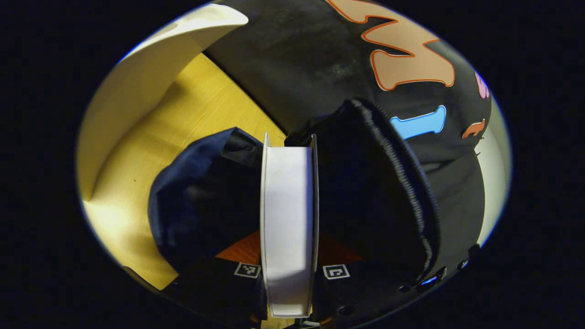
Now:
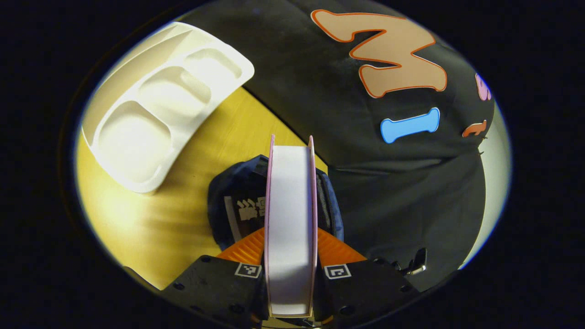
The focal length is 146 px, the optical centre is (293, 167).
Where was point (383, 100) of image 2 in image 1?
[391, 94]
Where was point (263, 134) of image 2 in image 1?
[245, 130]
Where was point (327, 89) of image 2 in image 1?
[330, 76]
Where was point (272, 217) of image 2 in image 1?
moved
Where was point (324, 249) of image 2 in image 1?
on the gripper
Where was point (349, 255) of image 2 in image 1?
on the gripper
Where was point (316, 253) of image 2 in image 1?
on the gripper
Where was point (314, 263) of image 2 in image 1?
on the gripper
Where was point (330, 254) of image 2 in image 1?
on the gripper
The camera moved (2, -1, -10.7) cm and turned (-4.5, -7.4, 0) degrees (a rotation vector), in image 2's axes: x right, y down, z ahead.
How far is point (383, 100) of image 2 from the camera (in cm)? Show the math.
Same point in image 1: (391, 94)
Lens distortion: too large to triangulate
Estimated depth ≈ 30.7 cm
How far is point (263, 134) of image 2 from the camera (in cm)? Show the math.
Same point in image 1: (245, 130)
Lens distortion: too large to triangulate
Estimated depth ≈ 43.0 cm
